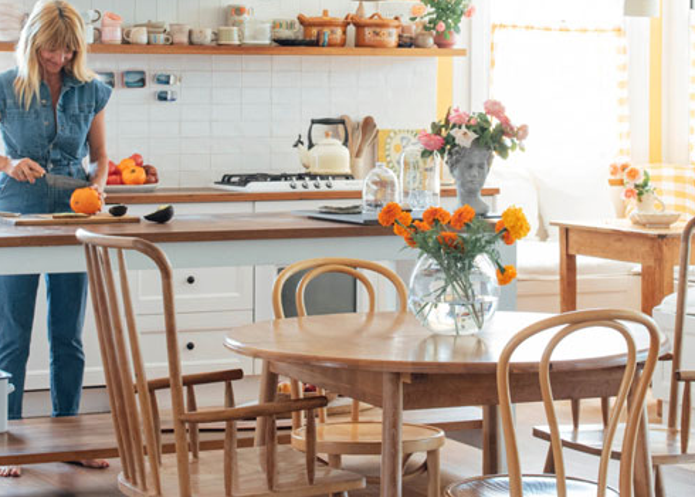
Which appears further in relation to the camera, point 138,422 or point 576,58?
point 576,58

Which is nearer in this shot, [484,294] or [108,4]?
[484,294]

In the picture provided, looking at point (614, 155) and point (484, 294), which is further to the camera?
point (614, 155)

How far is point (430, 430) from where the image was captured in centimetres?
412

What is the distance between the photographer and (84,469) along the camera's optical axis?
17.8ft

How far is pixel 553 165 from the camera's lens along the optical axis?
8.23m

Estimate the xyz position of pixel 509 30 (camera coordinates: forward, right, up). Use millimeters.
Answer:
(8311, 838, 1123)

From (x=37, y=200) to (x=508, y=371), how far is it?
2575 mm

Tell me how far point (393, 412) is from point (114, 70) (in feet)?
13.9

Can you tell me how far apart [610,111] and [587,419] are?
257cm

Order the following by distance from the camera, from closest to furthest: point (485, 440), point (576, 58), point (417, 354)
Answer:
point (417, 354), point (485, 440), point (576, 58)

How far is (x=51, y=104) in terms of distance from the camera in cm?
531

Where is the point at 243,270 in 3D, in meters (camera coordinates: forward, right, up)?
(6.79, -0.44, -0.09)

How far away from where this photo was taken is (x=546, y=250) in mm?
7641

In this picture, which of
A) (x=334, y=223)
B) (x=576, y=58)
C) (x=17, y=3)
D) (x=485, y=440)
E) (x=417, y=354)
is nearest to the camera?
(x=417, y=354)

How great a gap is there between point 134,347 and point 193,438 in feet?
1.13

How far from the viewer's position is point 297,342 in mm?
3456

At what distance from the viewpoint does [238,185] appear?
23.2ft

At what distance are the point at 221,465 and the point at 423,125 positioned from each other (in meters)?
4.56

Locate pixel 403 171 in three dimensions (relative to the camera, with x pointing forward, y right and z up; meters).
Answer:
(6.19, 0.22, 0.30)

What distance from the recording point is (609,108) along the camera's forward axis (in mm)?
8542

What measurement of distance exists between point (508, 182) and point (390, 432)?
4.91 m

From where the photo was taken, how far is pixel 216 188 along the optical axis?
276 inches
